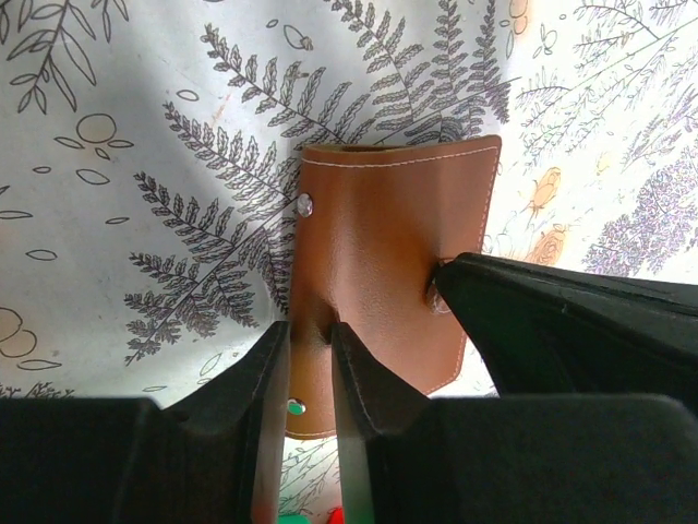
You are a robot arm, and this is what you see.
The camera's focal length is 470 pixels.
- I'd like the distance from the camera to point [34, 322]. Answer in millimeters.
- 109 mm.
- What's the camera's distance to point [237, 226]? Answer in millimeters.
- 132 mm.
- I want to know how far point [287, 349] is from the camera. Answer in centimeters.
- 14.5 cm.
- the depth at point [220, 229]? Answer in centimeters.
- 12.9 cm.
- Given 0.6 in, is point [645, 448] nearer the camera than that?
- No.
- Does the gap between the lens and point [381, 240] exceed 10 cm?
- Yes.
